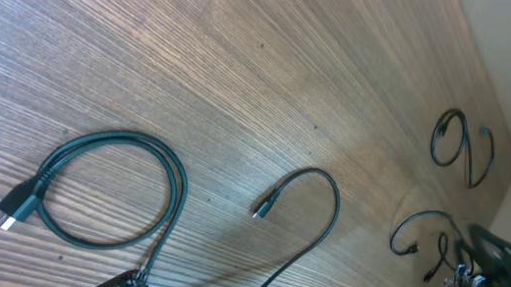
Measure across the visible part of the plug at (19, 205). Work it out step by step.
Real span ~ 2.3 cm
Opposite edges: (7, 193), (29, 215)
Apparent span = sqrt((29 - 7)**2 + (215 - 193)**2) = 31 px
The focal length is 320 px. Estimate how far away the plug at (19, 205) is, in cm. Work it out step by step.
Distance from the camera = focal length * real span / apparent span = 320 * 2.3 / 31 = 23.7 cm
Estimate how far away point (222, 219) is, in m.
0.362
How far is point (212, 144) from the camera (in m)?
0.332
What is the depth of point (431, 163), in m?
0.615
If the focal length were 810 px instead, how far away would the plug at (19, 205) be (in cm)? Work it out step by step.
Distance from the camera = focal length * real span / apparent span = 810 * 2.3 / 31 = 60.1 cm
